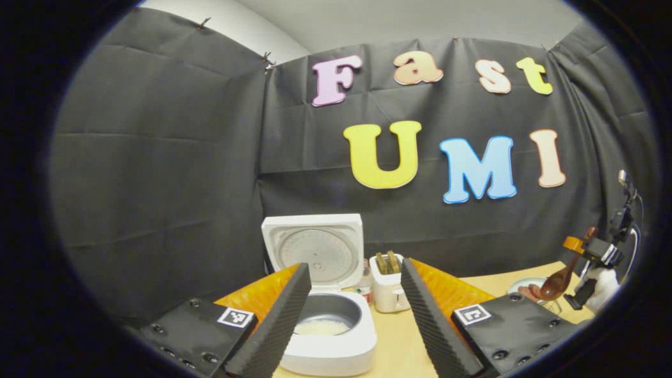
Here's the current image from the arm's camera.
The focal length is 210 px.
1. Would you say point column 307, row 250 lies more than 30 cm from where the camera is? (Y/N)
Y.
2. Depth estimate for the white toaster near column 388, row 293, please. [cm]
57.3 cm or so.
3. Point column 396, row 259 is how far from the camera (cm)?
About 66.0 cm.
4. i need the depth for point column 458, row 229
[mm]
It's roughly 807 mm from the lens.
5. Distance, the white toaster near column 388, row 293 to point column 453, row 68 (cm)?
Roughly 119.0 cm.
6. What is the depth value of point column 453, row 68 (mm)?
752 mm from the camera.
